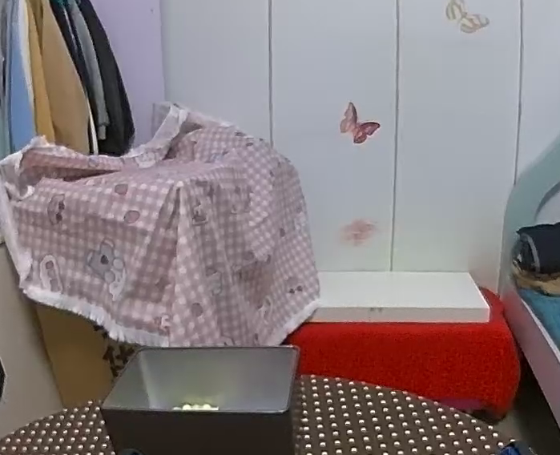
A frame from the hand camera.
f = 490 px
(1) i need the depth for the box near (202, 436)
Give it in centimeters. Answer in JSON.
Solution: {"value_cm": 32.3}
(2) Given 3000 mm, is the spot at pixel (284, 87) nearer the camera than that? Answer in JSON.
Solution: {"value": true}
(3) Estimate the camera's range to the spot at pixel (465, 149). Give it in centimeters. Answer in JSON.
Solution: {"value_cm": 153.5}
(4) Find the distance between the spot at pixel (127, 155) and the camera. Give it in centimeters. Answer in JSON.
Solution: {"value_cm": 143.4}
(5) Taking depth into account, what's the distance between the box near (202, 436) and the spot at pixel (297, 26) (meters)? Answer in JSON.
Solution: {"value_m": 1.452}
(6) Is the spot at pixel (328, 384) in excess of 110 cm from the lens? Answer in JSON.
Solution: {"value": false}
